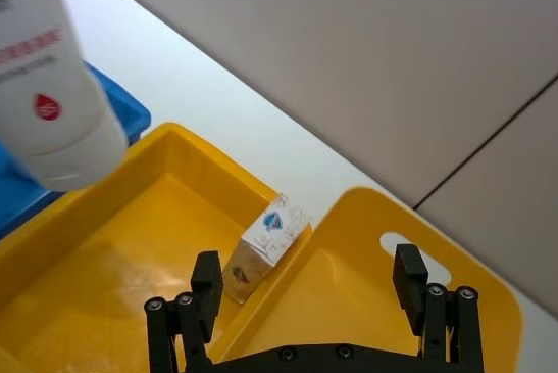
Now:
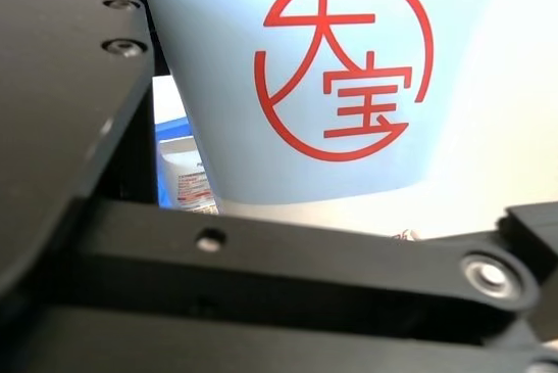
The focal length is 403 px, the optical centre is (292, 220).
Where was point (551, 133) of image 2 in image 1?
out of view
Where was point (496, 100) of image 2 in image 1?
out of view
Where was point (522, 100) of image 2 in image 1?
out of view
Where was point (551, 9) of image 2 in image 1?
out of view
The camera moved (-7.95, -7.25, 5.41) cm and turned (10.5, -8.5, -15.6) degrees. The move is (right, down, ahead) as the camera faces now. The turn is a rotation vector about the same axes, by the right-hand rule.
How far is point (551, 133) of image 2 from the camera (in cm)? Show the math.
Match in image 1: out of view, so can't triangulate
Estimated depth: about 37.3 cm
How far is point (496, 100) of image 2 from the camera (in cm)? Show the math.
Match in image 1: out of view, so can't triangulate
Estimated depth: about 40.0 cm
